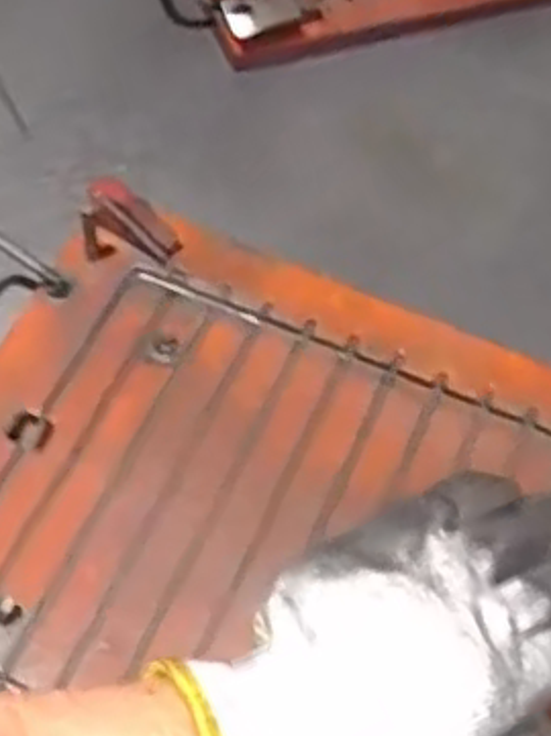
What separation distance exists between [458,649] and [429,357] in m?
0.155

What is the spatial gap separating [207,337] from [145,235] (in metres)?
0.055

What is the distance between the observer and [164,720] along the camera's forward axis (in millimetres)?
356

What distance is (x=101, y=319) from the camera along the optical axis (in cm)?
51.1

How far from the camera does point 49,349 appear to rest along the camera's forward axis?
1.648 ft

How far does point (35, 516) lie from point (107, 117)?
224 millimetres

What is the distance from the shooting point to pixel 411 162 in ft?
1.884

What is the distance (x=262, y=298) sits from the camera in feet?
1.696

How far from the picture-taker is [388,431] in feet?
1.595

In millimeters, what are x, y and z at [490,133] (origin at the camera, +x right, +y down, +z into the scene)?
(105, -115, 590)

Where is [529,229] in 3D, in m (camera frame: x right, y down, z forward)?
(0.118, -0.064, 0.558)

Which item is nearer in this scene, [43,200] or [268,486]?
[268,486]

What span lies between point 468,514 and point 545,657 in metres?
0.064

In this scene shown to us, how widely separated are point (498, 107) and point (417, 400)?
0.605 feet

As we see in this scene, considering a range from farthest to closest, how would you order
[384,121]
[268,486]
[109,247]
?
[384,121] → [109,247] → [268,486]

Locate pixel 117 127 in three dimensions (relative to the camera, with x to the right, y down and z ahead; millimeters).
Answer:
(-77, -117, 584)

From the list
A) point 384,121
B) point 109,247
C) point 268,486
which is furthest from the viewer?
point 384,121

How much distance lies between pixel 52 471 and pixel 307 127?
0.217 m

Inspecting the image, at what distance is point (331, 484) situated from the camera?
0.472 metres

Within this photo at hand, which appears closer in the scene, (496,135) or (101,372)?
(101,372)

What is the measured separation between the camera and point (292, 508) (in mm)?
467

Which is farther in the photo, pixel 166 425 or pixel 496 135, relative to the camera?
pixel 496 135

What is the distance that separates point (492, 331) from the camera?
20.37 inches
